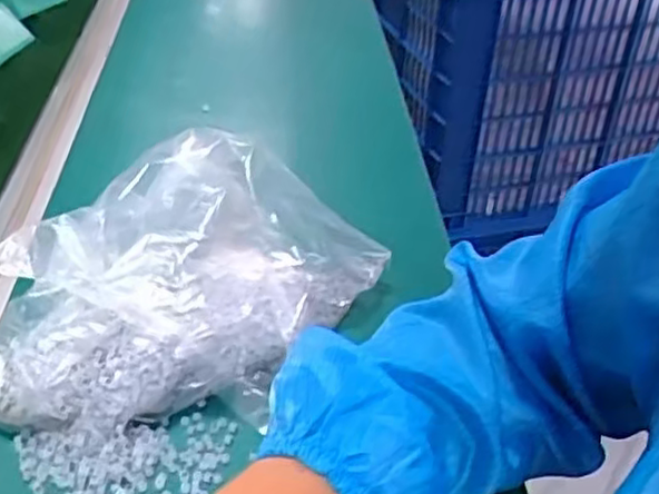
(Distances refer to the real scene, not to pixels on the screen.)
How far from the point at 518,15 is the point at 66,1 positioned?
1.780ft

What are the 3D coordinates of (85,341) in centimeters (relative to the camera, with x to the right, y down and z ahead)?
(-13.9, 5.3, 44.8)

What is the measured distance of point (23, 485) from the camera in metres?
0.395

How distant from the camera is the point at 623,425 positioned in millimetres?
387

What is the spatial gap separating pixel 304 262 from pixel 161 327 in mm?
106

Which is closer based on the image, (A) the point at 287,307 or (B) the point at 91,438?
(B) the point at 91,438

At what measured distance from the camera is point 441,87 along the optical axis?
41.37 inches

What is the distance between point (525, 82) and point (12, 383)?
0.829m

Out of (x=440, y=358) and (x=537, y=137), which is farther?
(x=537, y=137)

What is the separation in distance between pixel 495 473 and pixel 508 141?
0.817m

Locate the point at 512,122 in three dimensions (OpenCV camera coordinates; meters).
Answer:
(0.256, -0.173, 1.105)

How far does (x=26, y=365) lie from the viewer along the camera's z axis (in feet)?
1.409

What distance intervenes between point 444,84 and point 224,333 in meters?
0.690

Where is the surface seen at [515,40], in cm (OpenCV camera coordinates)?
(23.7, -26.2, 100.4)

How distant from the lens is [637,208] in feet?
1.086

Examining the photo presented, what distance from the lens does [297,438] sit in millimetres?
335

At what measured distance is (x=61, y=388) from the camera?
0.422 m

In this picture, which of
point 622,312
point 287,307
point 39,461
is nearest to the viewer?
point 622,312

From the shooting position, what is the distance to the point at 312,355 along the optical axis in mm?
360

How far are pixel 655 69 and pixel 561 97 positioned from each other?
0.150 meters

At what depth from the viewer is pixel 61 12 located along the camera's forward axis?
0.921 meters

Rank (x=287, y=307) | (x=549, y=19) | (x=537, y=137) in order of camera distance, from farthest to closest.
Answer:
(x=537, y=137), (x=549, y=19), (x=287, y=307)

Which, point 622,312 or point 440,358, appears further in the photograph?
point 440,358
